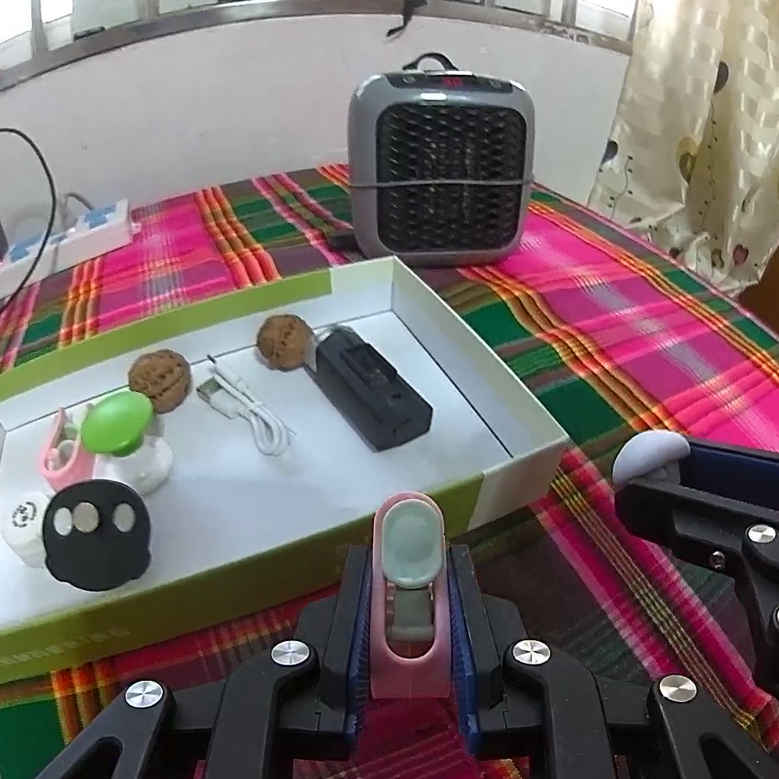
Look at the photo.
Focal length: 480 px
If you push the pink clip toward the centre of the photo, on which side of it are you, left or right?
Left.

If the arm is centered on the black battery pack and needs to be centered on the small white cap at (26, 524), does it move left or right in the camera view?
Left.

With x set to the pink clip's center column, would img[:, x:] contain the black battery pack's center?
Yes.

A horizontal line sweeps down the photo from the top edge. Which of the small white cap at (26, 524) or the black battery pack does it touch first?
The black battery pack.

